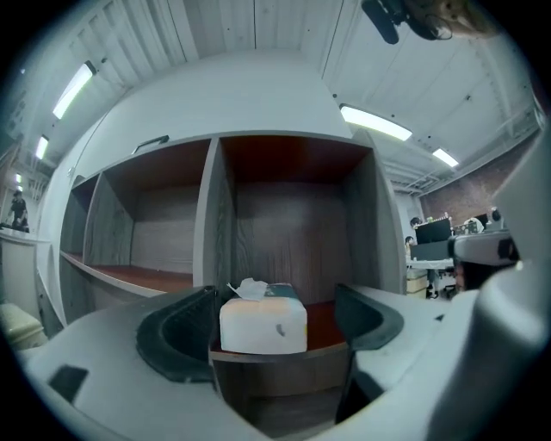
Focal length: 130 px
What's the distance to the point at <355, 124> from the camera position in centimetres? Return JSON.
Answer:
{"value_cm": 115.7}
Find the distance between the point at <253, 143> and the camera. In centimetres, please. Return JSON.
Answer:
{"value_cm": 17.7}
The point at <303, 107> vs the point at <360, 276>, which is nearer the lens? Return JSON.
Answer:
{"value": "point at <360, 276>"}
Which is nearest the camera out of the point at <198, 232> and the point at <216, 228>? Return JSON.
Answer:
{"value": "point at <198, 232>"}
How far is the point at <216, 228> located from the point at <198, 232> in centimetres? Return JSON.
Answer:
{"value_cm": 3.6}
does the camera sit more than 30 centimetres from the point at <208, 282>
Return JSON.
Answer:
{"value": false}
